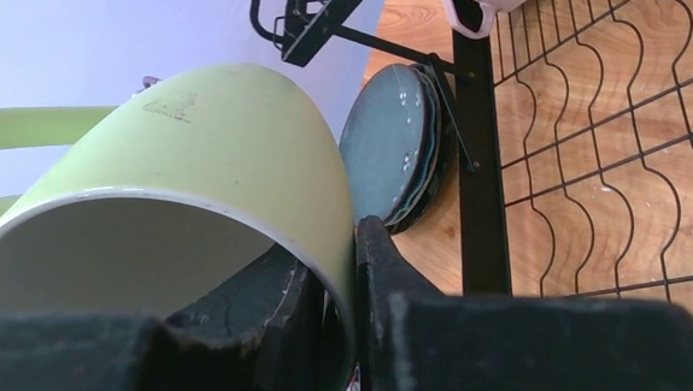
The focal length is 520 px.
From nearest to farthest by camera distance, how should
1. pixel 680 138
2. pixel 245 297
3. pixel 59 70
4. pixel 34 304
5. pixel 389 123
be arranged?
pixel 245 297 < pixel 34 304 < pixel 680 138 < pixel 389 123 < pixel 59 70

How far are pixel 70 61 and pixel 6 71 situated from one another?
3.21 inches

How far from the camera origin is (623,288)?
0.36 m

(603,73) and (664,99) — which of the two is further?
(603,73)

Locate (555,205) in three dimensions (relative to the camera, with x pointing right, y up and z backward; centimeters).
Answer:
(17.3, -0.8, -42.4)

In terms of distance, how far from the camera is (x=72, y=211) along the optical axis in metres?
0.13

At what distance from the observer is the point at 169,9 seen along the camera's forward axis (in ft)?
2.52

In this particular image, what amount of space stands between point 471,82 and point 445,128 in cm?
8.1

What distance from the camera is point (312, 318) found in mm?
105

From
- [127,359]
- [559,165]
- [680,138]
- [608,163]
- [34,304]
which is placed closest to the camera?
[127,359]

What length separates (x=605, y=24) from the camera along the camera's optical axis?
1.324ft

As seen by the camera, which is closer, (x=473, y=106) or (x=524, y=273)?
(x=524, y=273)

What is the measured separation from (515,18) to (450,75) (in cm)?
9.1

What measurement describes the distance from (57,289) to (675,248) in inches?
13.77

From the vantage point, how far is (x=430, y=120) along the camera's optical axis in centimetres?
56.1

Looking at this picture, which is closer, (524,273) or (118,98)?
(524,273)

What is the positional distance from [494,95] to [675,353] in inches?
19.87

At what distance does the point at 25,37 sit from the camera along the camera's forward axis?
2.349 feet

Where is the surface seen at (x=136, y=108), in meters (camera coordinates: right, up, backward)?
(-0.049, 0.020, -0.121)

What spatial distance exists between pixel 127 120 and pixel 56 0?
0.74 meters

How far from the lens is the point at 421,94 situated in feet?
1.89

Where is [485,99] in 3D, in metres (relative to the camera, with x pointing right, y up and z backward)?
(0.138, 0.096, -0.502)

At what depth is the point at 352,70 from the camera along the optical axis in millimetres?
875
